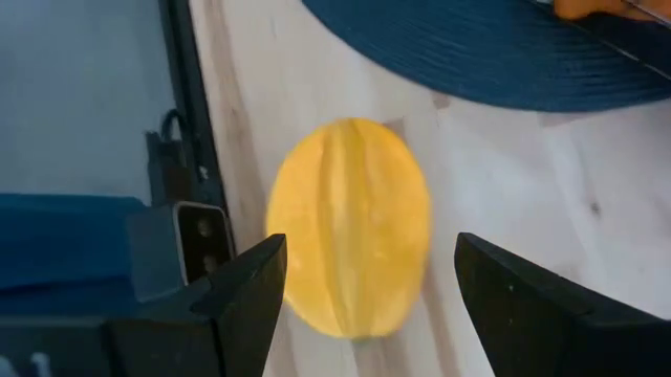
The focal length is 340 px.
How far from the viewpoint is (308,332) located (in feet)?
0.62

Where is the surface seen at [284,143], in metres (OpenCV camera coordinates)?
(-0.033, -0.027, 0.203)

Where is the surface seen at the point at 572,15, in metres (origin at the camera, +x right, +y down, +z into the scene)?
(0.125, -0.093, 0.179)

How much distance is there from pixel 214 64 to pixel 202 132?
45 millimetres

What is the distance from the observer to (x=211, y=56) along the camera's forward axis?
8.52 inches

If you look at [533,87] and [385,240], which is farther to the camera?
[533,87]

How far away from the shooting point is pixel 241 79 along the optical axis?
8.34 inches

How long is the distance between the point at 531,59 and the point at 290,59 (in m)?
0.14

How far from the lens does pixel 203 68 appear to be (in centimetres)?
21.6

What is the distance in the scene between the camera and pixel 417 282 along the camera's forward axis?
139 mm

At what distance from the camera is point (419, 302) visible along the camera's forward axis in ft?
0.60

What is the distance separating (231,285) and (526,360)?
6.4 centimetres

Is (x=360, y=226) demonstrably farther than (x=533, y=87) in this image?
No

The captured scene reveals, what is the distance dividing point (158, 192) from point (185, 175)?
0.059 ft

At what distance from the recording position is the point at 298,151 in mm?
148

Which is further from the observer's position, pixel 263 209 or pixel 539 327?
pixel 263 209

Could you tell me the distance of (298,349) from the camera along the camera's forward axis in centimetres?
19.0
